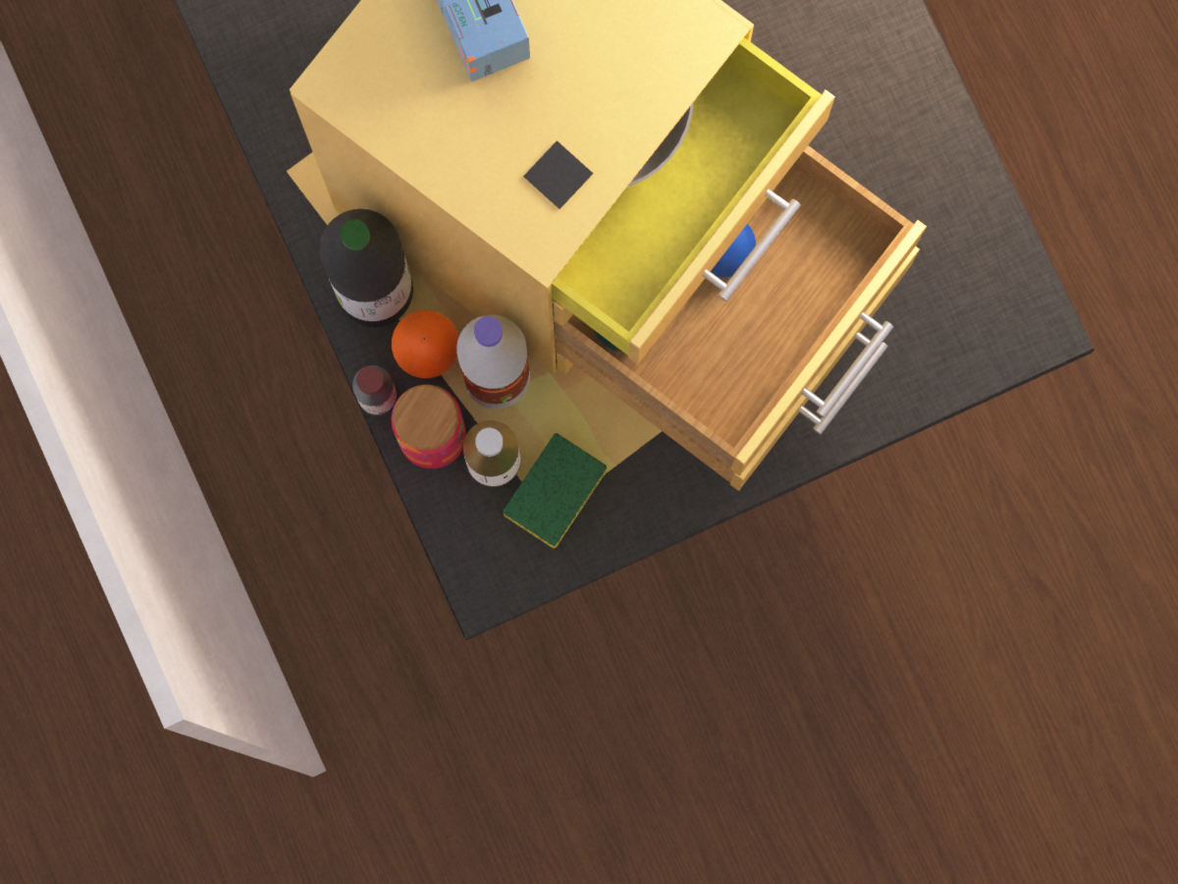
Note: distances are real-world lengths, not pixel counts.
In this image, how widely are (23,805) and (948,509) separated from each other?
4.610 feet

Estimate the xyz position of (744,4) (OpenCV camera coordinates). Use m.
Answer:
(0.182, -0.513, 3.493)

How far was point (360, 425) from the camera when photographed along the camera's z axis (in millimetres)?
4361

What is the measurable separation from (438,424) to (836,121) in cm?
61.0

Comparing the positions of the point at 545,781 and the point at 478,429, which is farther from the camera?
the point at 545,781

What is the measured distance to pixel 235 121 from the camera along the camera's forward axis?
11.394 ft

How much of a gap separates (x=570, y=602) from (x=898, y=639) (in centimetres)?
47.8

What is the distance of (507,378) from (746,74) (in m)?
0.439

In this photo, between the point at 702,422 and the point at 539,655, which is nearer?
the point at 702,422

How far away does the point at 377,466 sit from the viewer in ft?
14.280

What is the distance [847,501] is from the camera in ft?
14.257

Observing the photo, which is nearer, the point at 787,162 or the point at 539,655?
the point at 787,162

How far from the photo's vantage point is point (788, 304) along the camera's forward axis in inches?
126.88

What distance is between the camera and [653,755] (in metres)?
4.293

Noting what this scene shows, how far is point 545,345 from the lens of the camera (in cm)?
326.6

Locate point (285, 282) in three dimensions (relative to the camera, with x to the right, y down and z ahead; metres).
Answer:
(-0.448, -0.235, 4.391)

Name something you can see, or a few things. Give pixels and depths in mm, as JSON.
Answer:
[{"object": "tile", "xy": [558, 175], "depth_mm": 2927}]

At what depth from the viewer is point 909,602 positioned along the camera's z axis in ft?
14.189
